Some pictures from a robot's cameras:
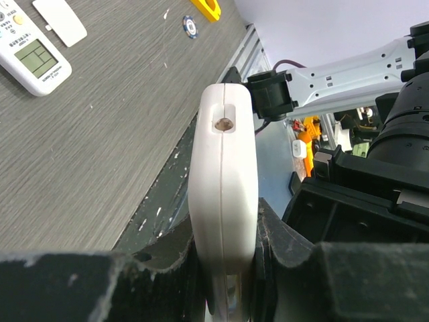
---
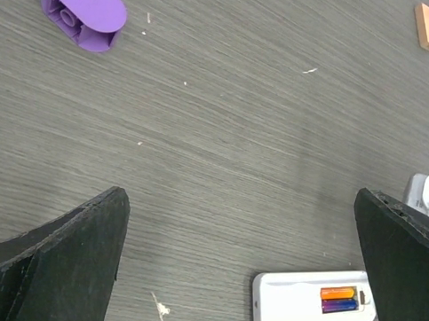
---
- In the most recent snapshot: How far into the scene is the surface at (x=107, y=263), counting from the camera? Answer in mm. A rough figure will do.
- Approximately 129 millimeters.
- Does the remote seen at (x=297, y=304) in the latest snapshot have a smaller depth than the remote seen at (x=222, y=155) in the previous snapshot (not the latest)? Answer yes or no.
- No.
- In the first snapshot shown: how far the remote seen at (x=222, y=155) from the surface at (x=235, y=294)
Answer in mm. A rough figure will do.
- Approximately 44 millimeters.
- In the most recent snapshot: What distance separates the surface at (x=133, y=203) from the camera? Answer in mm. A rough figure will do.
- Approximately 300 millimeters.
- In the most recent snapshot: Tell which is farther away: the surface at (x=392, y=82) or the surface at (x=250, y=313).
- The surface at (x=392, y=82).
